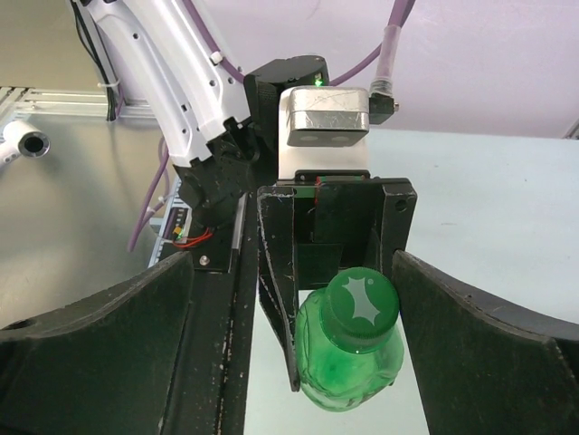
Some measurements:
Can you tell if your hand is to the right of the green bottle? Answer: No
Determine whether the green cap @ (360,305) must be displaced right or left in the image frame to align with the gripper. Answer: Left
